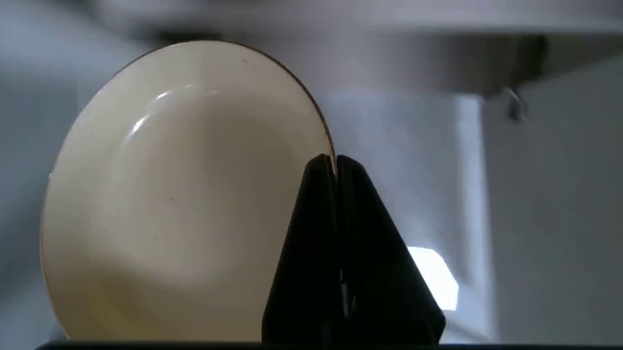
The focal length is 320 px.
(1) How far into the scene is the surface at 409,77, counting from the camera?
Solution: 499 millimeters.
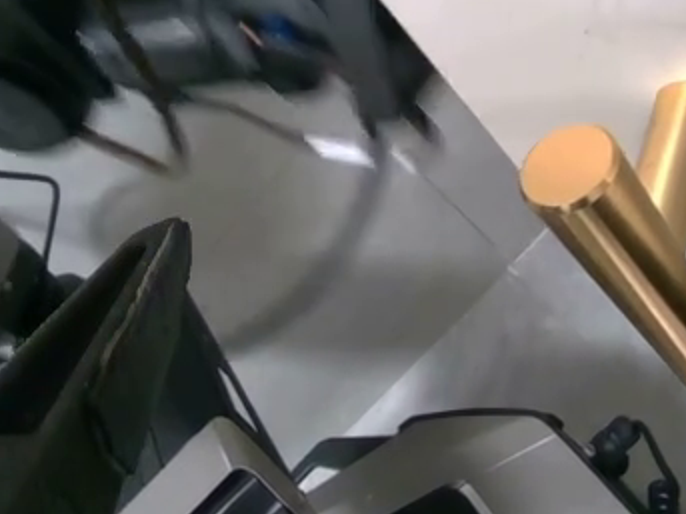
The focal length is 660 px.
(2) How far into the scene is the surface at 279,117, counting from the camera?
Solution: 657 millimeters.
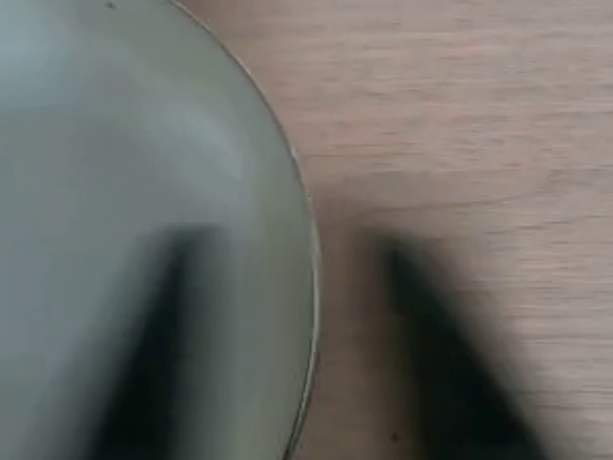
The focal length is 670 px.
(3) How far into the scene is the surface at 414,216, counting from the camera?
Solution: 165 millimeters.
